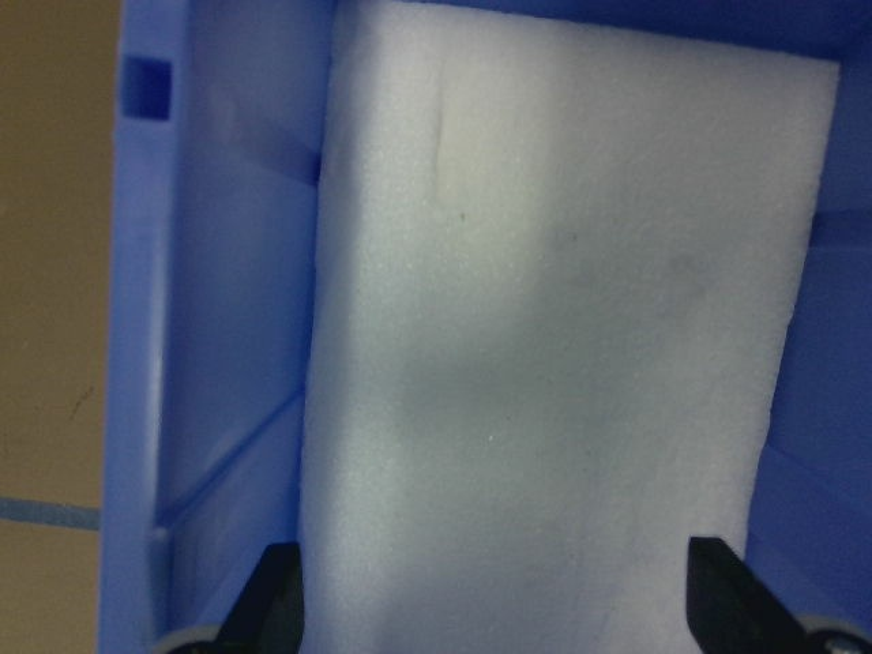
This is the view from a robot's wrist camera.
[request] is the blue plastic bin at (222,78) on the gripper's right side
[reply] no
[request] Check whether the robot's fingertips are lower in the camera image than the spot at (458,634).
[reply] no
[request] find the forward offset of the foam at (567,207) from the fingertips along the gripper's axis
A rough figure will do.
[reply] roughly 0.07 metres
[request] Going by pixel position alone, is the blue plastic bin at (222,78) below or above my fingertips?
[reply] above
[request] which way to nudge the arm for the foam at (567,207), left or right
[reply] right
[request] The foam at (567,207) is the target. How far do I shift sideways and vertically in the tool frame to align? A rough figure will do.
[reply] 0.03 metres right, 0.09 metres up
